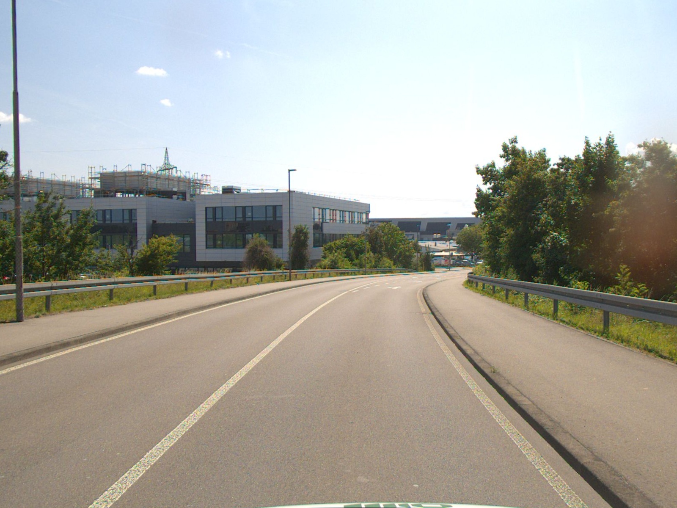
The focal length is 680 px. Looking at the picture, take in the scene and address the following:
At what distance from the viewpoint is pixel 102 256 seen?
25.8m

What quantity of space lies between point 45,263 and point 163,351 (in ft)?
54.0

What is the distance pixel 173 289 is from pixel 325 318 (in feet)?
39.0

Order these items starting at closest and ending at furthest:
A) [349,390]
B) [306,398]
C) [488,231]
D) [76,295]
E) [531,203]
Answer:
[306,398]
[349,390]
[76,295]
[531,203]
[488,231]

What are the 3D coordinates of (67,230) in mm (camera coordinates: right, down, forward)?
(-10042, -838, 25652)

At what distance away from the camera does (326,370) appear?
9.23 metres

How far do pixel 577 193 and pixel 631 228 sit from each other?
403cm

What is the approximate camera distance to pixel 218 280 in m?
35.8

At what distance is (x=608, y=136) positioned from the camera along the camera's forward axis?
23.7 m

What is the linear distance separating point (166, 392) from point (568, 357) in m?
5.53

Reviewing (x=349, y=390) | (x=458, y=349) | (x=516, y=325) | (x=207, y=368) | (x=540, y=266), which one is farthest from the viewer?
(x=540, y=266)

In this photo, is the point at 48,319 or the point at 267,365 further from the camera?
the point at 48,319

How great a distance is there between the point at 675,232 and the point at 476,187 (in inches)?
1238

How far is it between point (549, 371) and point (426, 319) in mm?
8850

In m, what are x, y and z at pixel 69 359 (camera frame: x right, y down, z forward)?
(-3.96, 1.47, 10.22)

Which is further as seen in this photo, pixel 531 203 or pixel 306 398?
pixel 531 203

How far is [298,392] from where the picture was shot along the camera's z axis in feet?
25.7

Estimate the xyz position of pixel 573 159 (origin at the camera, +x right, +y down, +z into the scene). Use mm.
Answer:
(10486, -4013, 30046)

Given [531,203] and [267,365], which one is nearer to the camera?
[267,365]

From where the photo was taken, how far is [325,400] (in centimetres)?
728

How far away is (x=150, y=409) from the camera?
6797 millimetres

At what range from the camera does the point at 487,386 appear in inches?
323

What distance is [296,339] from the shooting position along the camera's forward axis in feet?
42.3
